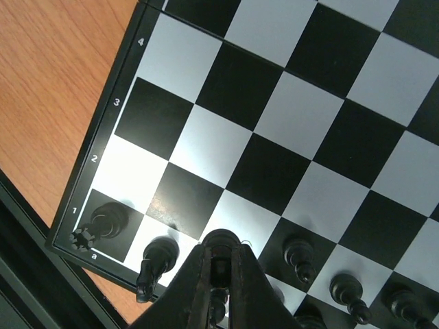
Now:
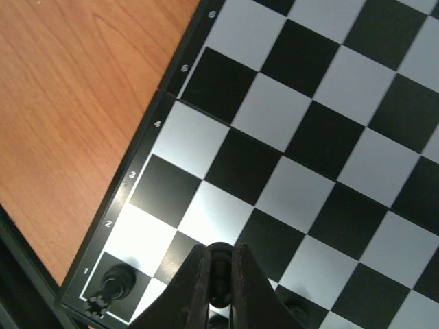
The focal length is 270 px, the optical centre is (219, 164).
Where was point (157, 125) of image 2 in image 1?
[140, 44]
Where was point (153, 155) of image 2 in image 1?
[138, 79]
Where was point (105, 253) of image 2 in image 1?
[93, 190]
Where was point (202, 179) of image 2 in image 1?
[194, 103]
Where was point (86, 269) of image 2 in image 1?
[75, 208]
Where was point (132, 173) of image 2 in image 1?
[116, 100]
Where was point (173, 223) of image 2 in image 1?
[163, 154]
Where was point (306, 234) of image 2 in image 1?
[311, 161]
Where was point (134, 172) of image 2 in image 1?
[118, 99]
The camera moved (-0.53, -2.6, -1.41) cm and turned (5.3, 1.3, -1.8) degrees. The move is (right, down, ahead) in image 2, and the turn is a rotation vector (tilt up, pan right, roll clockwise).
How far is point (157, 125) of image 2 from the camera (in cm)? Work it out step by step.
In image 1: (140, 44)
Lens distortion: small
With the camera's turn undone = (140, 44) rotated by (-5.3, -1.3, 1.8) degrees = (140, 70)
Shift in y = 70 - 125 = -55 px
Pixels from centre = 70 - 164 = -94 px
Depth = (focal length * move down - pixels from centre * move ahead) / shift = (270 * (-2.6) - (-94) * (-1.41)) / (-55) = (-702 - 132.54) / (-55) = -834.54 / (-55) = 15.2 cm
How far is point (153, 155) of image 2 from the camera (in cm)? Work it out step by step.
In image 1: (138, 79)
Lens distortion: small
With the camera's turn undone = (138, 79) rotated by (-5.3, -1.3, 1.8) degrees = (136, 103)
Shift in y = 103 - 155 = -52 px
Pixels from centre = 103 - 164 = -61 px
Depth = (focal length * move down - pixels from centre * move ahead) / shift = (270 * (-2.6) - (-61) * (-1.41)) / (-52) = (-702 - 86.01) / (-52) = -788.01 / (-52) = 15.2 cm
